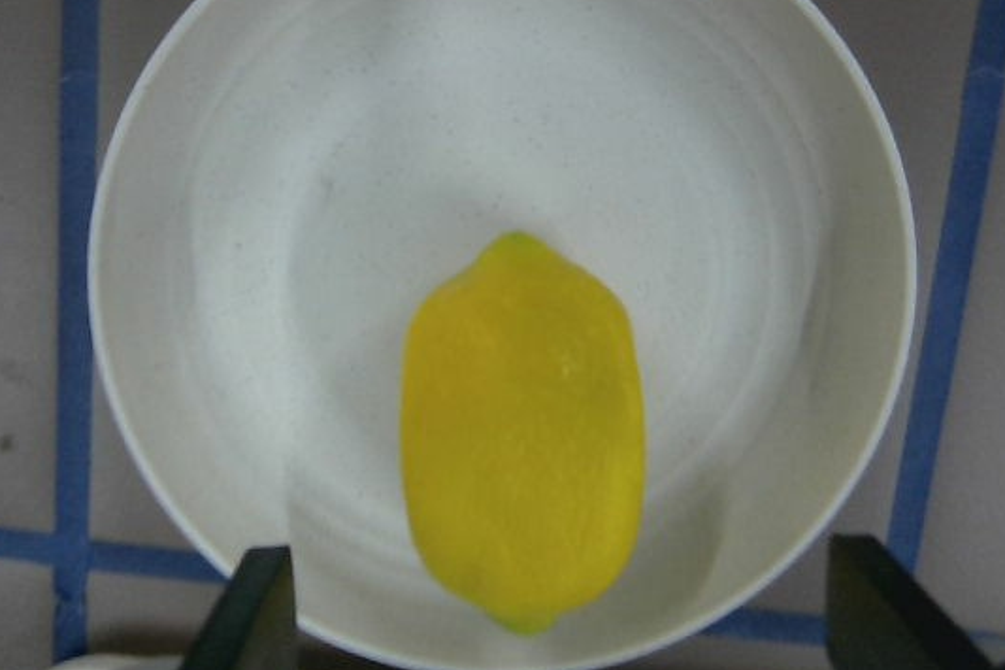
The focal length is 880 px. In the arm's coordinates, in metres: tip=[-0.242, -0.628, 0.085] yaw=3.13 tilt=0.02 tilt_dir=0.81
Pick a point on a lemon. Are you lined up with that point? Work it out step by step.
Lemon: at (521, 433)
Going straight down, the gripper lands at: (549, 510)
Offset right in the image ≈ -0.005 m
Offset up in the image ≈ 0.016 m
Image right, in the arm's axes = (cos(yaw), sin(yaw)) = (cos(3.13), sin(3.13)) = (-1.000, 0.012)
Image up, in the arm's axes = (-sin(yaw), cos(yaw)) = (-0.012, -1.000)
Move = offset right * image right + offset up * image up = -0.005 * (-1.000, 0.012) + 0.016 * (-0.012, -1.000) = (0.005, -0.016) m
Target = tip + move = (-0.242, -0.628) + (0.005, -0.016) = (-0.237, -0.644) m
Length of the move = sqrt(0.005^2 + (-0.016)^2) = 0.017 m
Lined up (within 0.02 m)? 0.017 < 0.02, so yes
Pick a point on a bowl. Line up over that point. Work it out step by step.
Bowl: at (462, 55)
Going straight down, the gripper lands at: (549, 510)
Offset right in the image ≈ -0.017 m
Offset up in the image ≈ 0.097 m
Image right, in the arm's axes = (cos(yaw), sin(yaw)) = (cos(3.13), sin(3.13)) = (-1.000, 0.012)
Image up, in the arm's axes = (-sin(yaw), cos(yaw)) = (-0.012, -1.000)
Move = offset right * image right + offset up * image up = -0.017 * (-1.000, 0.012) + 0.097 * (-0.012, -1.000) = (0.016, -0.097) m
Target = tip + move = (-0.242, -0.628) + (0.016, -0.097) = (-0.226, -0.725) m
Length of the move = sqrt(0.016^2 + (-0.097)^2) = 0.098 m
Lined up before the move (within 0.02 m)? 0.098 >= 0.02, so no
